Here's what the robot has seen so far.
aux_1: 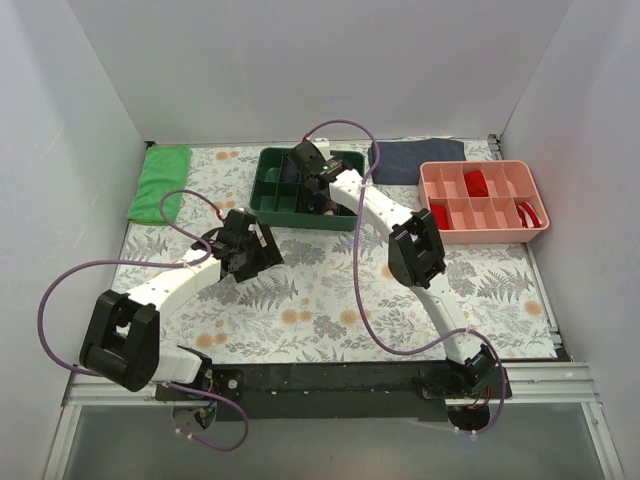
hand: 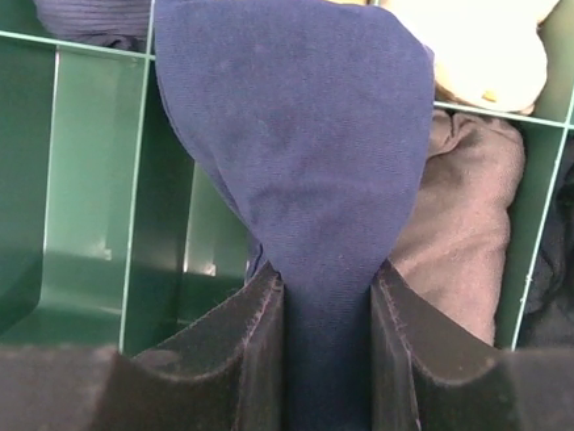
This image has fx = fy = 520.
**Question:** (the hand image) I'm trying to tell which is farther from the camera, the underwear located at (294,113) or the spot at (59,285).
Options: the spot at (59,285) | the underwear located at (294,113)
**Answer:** the spot at (59,285)

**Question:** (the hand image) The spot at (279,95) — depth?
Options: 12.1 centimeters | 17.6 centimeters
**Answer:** 12.1 centimeters

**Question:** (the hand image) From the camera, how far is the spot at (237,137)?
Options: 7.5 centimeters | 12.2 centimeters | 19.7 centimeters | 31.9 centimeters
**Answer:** 12.2 centimeters

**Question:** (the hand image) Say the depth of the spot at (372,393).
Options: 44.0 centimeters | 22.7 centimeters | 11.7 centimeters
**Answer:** 11.7 centimeters

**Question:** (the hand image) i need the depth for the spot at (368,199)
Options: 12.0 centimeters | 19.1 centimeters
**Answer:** 12.0 centimeters

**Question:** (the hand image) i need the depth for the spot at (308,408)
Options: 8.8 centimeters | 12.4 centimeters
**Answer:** 12.4 centimeters

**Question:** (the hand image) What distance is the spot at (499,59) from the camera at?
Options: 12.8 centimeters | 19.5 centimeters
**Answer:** 19.5 centimeters

